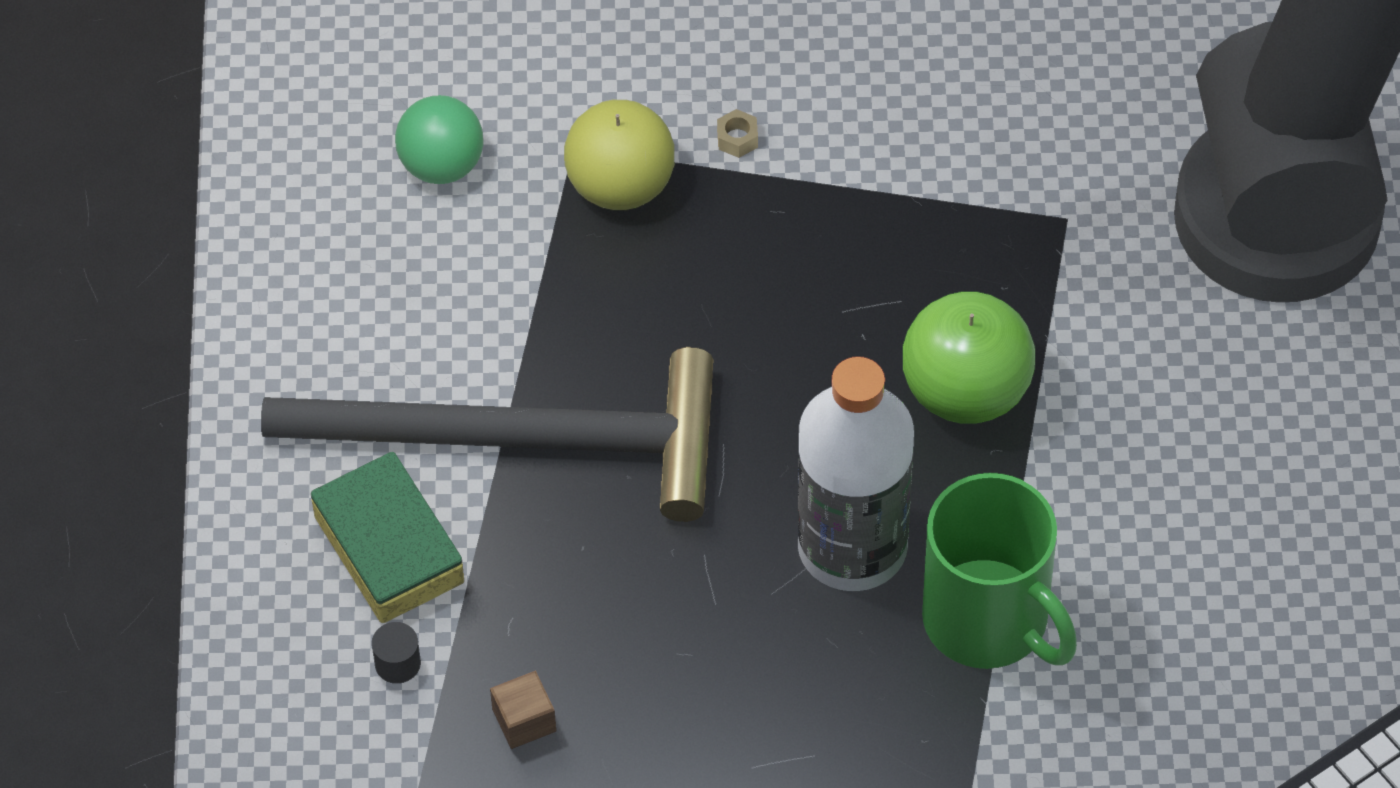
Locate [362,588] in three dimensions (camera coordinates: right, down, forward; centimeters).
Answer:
(-20.4, 11.8, 270.8)

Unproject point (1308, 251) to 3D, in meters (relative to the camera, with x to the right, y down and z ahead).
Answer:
(0.380, -0.089, 2.793)

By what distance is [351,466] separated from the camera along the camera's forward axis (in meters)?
2.768

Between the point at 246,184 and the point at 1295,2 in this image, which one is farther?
the point at 246,184

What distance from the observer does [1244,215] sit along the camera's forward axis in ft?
9.024

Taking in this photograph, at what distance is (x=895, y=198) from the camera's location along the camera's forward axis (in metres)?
2.870

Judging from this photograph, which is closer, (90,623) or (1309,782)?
(1309,782)

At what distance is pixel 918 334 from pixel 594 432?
0.682 feet

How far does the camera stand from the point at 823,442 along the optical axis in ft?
8.540

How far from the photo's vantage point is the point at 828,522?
265.5cm

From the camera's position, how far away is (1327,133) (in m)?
2.715

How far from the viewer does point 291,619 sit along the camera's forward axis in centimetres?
271.1

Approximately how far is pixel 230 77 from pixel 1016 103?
1.685 feet

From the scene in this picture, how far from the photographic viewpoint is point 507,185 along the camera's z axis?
113.37 inches

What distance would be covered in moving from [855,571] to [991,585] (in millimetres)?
121

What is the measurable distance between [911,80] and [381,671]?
551 millimetres

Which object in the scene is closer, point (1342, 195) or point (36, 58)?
point (1342, 195)
